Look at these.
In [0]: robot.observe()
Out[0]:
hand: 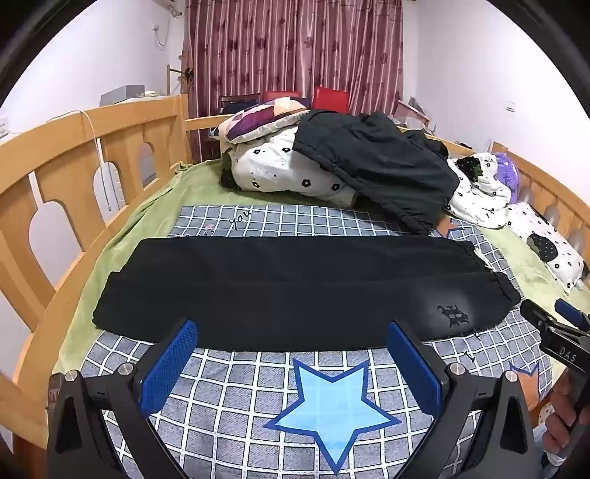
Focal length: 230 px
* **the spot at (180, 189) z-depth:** 80.0 cm
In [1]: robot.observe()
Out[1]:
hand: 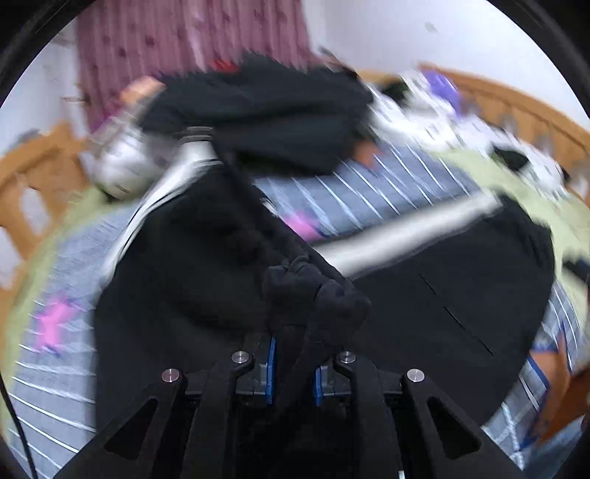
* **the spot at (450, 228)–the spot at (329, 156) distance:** 25.5 cm
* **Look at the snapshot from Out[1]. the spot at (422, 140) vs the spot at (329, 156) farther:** the spot at (422, 140)
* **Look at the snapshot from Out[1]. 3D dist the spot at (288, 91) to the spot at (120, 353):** 52.1 cm
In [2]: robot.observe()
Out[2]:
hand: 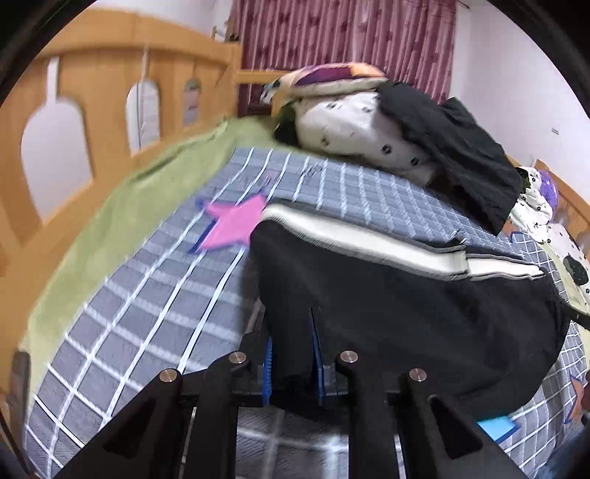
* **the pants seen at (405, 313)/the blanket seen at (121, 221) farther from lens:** the blanket
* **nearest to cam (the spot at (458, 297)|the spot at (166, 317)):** the spot at (166, 317)
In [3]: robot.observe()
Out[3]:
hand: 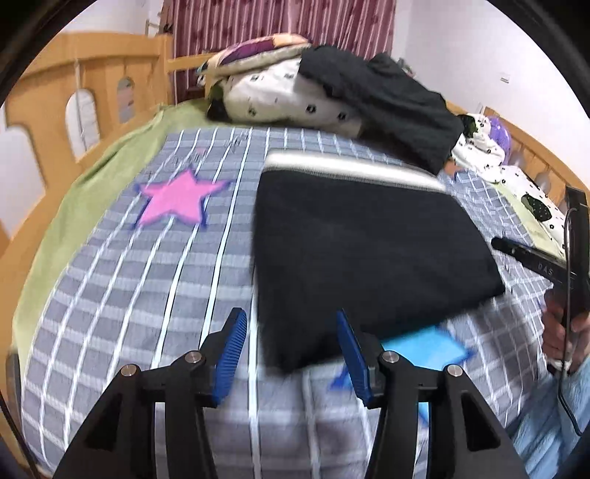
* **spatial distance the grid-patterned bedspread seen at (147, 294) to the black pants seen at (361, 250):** 22.2 cm
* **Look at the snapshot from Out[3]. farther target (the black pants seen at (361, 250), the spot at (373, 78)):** the spot at (373, 78)
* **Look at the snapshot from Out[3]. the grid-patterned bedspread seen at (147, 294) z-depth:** 19.7 cm
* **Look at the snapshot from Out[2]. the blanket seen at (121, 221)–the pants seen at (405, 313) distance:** 40.3 cm
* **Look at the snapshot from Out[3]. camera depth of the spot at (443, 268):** 20.9 cm
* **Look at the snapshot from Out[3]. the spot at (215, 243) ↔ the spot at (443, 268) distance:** 26.3 cm
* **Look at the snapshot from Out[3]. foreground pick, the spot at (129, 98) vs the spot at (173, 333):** the spot at (173, 333)
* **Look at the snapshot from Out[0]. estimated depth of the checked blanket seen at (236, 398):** 25.4 cm
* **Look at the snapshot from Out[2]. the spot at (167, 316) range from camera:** 18.6 cm
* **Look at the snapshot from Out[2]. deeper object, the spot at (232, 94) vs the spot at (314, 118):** the spot at (232, 94)
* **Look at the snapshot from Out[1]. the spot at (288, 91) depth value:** 37.9 cm
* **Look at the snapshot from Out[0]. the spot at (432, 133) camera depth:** 170.6 cm
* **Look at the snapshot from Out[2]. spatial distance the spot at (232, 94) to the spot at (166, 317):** 96.8 cm
